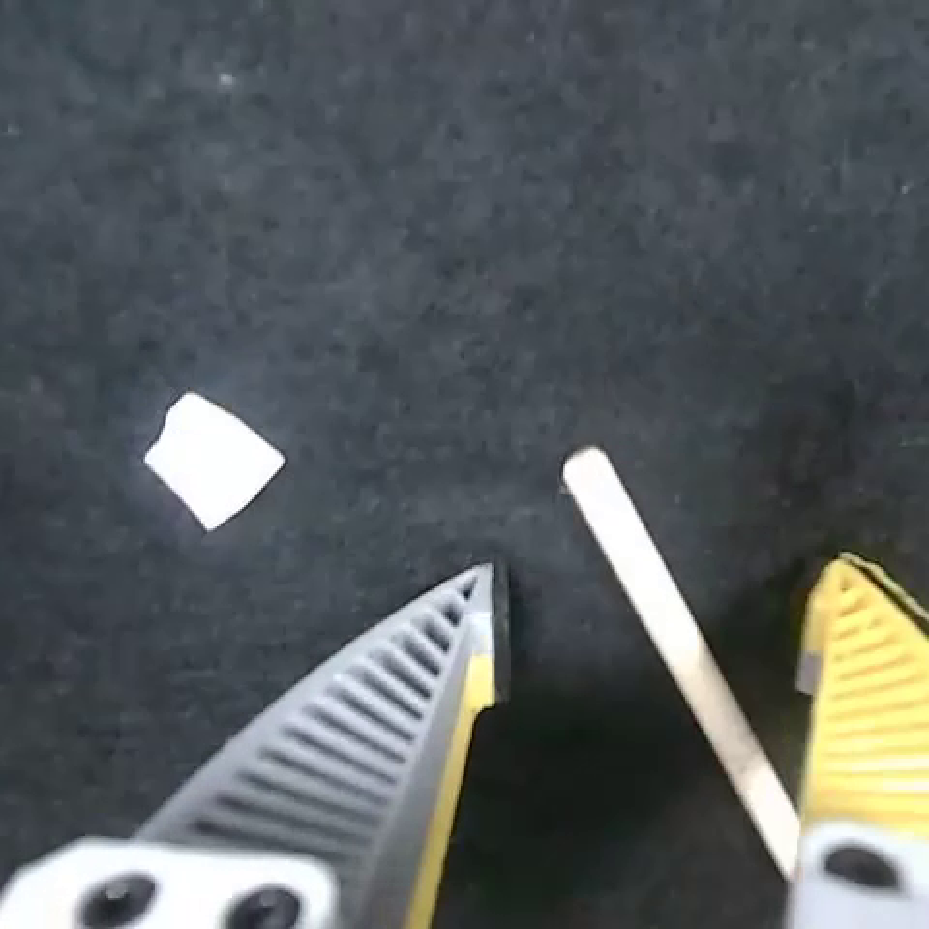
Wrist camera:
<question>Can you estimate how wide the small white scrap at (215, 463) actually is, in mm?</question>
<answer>15 mm</answer>
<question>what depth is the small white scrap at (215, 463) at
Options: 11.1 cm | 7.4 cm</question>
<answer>11.1 cm</answer>
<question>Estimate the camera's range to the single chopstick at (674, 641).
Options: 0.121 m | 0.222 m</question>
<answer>0.121 m</answer>
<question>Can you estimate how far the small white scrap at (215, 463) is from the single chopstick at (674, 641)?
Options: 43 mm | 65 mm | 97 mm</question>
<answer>65 mm</answer>
